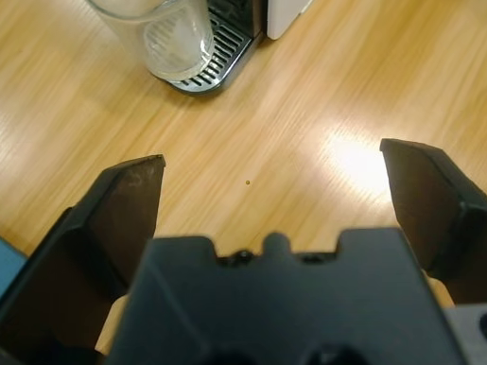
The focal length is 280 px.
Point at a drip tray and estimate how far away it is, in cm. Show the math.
Pixel: (234, 45)
Edge pixels: (192, 94), (234, 26)
Size in pixels = sqrt((234 - 192)**2 + (94 - 26)**2) = 80 px
True size ~ 7.2 cm
Distance = focal length * true size / size in pixels = 280 * 7.2 / 80 = 25.2 cm
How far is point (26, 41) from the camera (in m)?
0.266
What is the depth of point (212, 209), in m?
0.255
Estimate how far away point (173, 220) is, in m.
0.252
